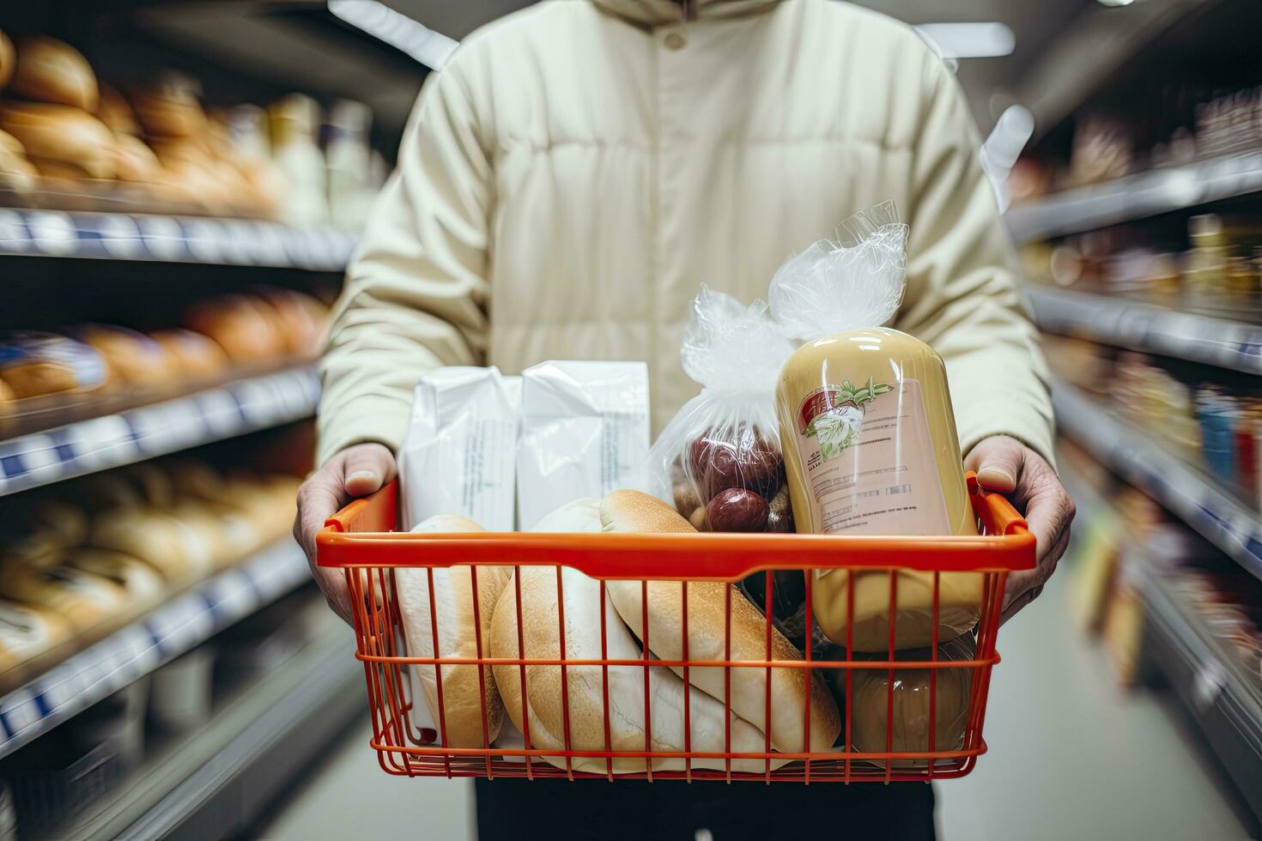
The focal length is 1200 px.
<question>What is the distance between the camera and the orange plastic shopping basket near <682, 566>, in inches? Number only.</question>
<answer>28.2</answer>
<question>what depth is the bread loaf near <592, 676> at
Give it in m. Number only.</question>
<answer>0.763</answer>
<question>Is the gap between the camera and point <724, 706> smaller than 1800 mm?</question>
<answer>yes</answer>
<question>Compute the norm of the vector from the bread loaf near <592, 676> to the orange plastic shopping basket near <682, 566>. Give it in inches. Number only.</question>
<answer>4.1</answer>
